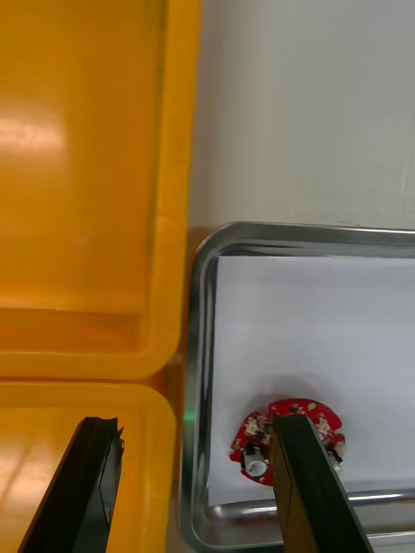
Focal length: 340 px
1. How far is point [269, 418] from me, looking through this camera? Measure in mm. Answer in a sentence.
Its depth is about 269mm.
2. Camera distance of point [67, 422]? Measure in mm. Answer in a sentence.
It's 257mm away.
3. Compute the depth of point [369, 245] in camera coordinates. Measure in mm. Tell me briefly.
241mm from the camera.
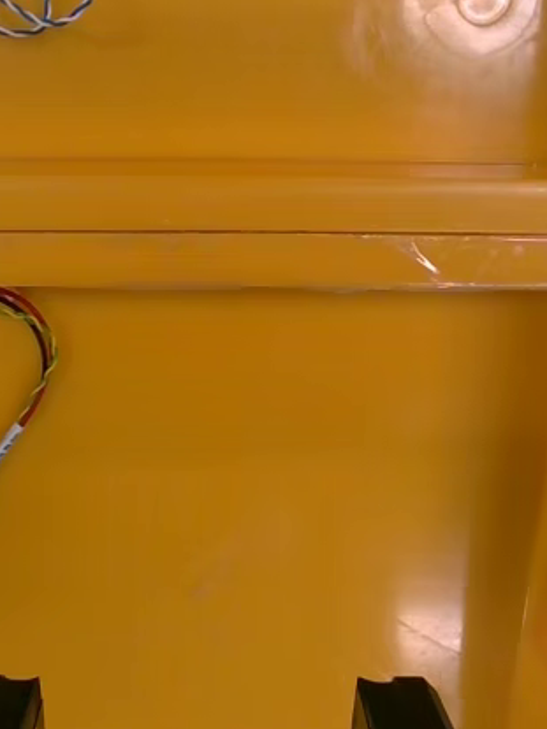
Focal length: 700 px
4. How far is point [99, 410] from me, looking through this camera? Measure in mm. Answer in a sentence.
Its depth is about 269mm.
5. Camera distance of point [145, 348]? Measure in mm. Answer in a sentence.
It's 265mm away.
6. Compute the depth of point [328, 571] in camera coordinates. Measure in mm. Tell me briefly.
303mm from the camera.
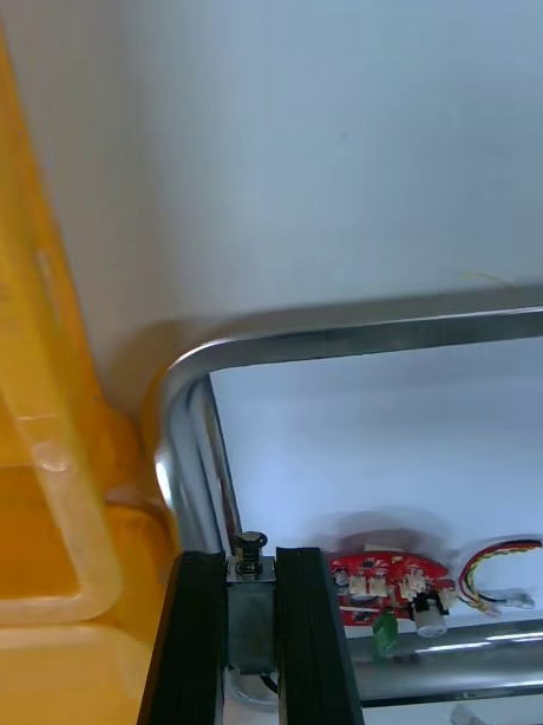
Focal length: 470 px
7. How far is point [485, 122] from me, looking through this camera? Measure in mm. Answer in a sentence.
Its depth is about 154mm.
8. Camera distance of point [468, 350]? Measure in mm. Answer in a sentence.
It's 197mm away.
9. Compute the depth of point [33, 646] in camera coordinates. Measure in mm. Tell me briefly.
179mm from the camera.
